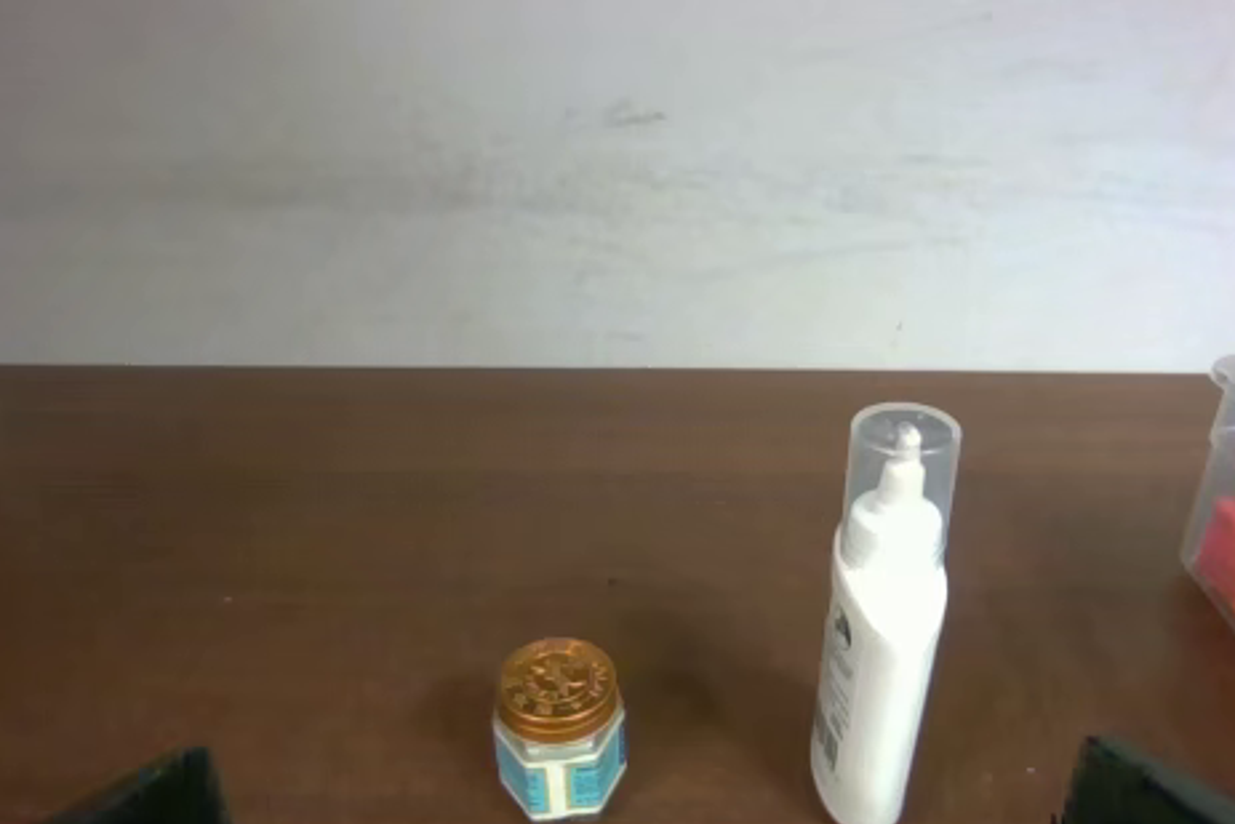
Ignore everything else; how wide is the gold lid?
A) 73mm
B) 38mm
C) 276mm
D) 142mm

B)

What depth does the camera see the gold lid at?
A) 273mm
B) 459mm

A)

